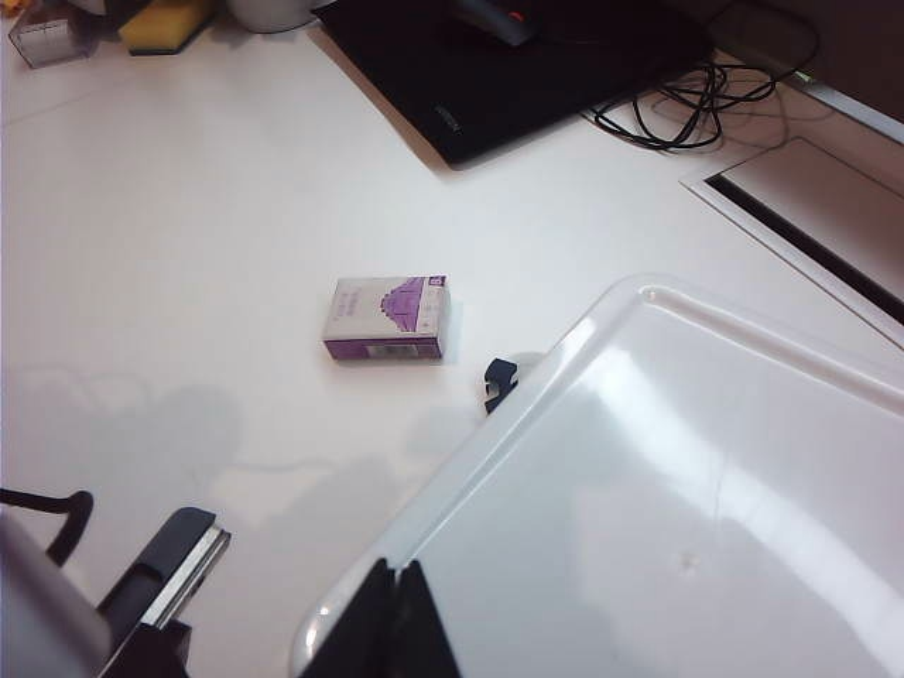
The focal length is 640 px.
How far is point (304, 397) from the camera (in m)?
0.408
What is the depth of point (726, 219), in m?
0.461
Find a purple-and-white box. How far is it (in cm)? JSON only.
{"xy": [382, 317], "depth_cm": 40.5}
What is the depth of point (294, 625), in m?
0.318
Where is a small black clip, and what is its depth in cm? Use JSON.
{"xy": [500, 380], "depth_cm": 37.6}
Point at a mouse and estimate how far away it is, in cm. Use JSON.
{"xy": [510, 24], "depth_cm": 60.1}
